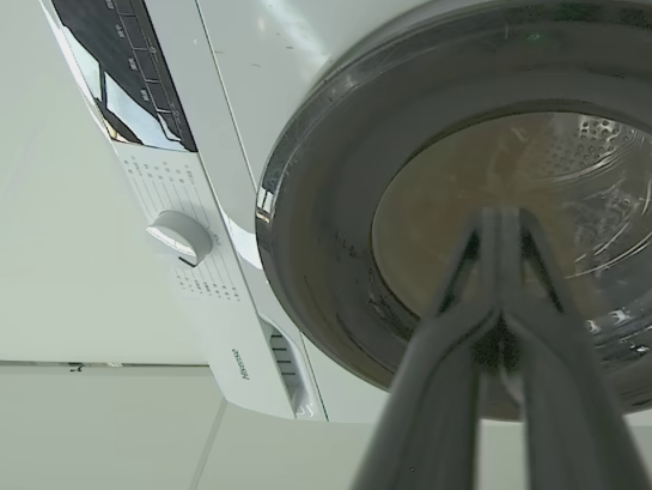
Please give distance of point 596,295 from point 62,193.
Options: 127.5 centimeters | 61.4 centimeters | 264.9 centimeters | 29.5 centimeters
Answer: 127.5 centimeters
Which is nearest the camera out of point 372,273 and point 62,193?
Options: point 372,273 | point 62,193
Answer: point 372,273
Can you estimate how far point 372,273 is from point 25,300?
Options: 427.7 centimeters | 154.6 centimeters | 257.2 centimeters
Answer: 154.6 centimeters
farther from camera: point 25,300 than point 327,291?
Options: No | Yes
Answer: Yes
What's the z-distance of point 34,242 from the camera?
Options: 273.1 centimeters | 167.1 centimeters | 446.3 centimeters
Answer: 167.1 centimeters
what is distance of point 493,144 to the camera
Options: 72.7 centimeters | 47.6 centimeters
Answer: 47.6 centimeters
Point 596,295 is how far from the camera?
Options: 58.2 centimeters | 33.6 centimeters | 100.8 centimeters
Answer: 58.2 centimeters
